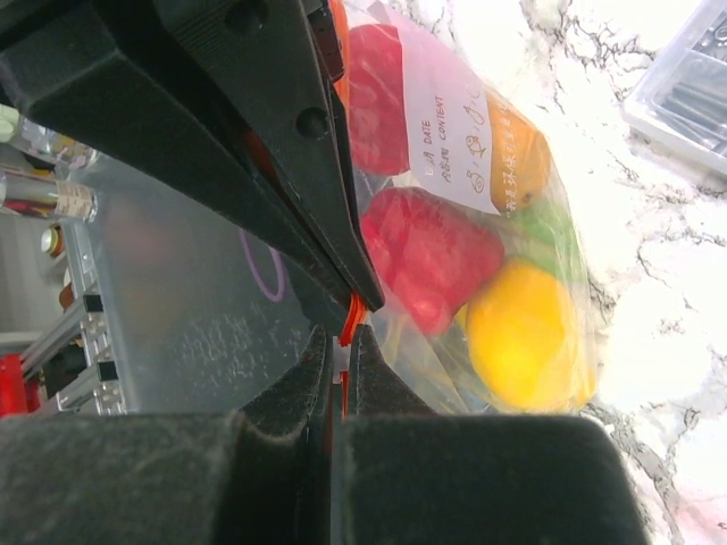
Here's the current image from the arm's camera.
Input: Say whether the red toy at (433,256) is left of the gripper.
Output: Nope
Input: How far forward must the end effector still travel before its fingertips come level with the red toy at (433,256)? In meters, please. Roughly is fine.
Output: 0.09
